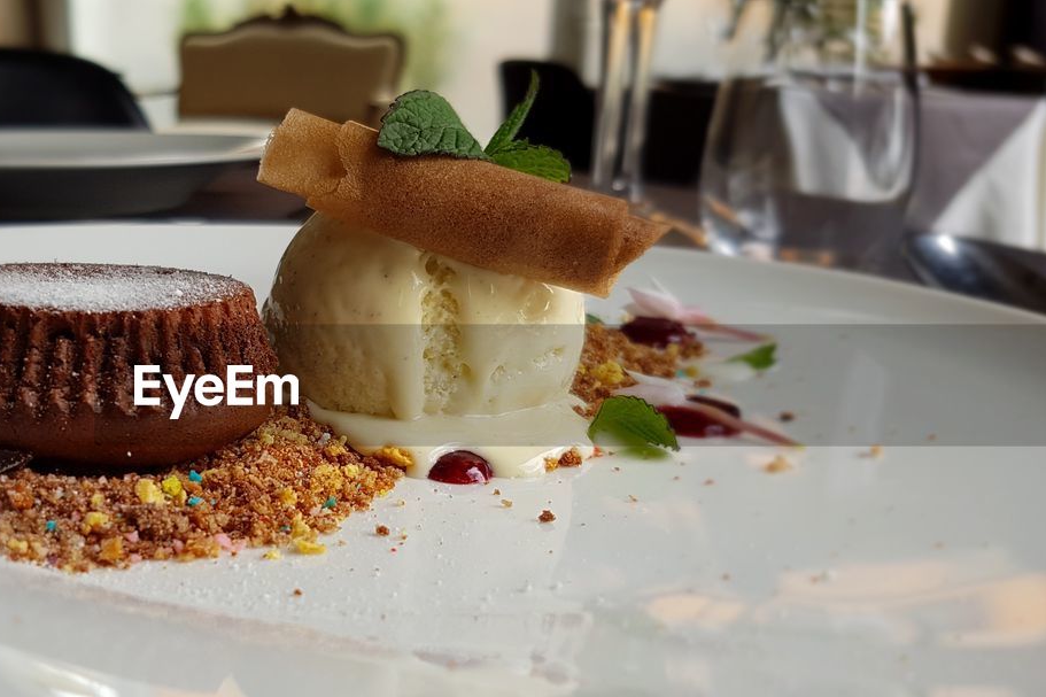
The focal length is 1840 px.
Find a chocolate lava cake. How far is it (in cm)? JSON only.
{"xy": [83, 359], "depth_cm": 36.9}
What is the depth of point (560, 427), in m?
0.403
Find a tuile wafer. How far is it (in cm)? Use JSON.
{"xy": [459, 204], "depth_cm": 38.6}
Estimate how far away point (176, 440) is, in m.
0.372
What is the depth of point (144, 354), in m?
0.371
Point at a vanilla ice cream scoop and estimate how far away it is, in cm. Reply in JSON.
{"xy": [426, 348], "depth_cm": 40.5}
